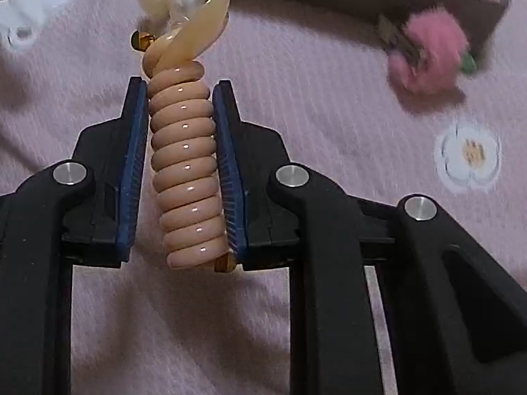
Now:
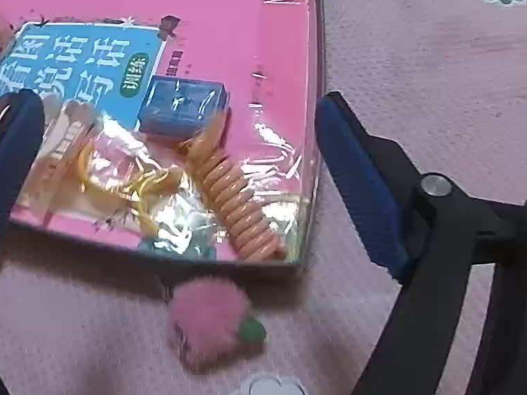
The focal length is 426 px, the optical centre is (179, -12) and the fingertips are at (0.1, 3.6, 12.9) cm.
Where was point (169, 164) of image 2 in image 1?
out of view
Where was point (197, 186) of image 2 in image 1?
out of view
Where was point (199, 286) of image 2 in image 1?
[432, 12]
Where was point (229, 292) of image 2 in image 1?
[453, 24]
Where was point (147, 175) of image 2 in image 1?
out of view
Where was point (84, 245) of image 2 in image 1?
out of view
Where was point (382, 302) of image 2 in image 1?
out of view
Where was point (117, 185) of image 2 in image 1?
out of view
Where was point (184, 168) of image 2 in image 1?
out of view
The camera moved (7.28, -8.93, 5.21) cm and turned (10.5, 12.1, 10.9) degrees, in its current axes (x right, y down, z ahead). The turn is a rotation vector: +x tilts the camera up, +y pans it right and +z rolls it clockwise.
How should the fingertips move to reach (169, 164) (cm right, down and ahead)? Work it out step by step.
Match in image 1: out of view, so can't triangulate
Estimated depth ≈ 19.7 cm
Right of the camera ≈ -0.5 cm
Down from the camera ≈ 8.7 cm
Offset = (right, down, depth) − fingertips = (-0.5, 8.7, 19.7) − (0.1, 3.6, 12.9) = (-0.6, 5.1, 6.8) cm
If I closed now, would that point be between the fingertips? no
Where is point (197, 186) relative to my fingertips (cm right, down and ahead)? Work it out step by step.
Match in image 1: out of view, so can't triangulate
Estimated depth ≈ 18.6 cm
Right of the camera ≈ 0.8 cm
Down from the camera ≈ 9.4 cm
Offset = (right, down, depth) − fingertips = (0.8, 9.4, 18.6) − (0.1, 3.6, 12.9) = (0.7, 5.8, 5.7) cm
If I closed now, would that point be between the fingertips? no
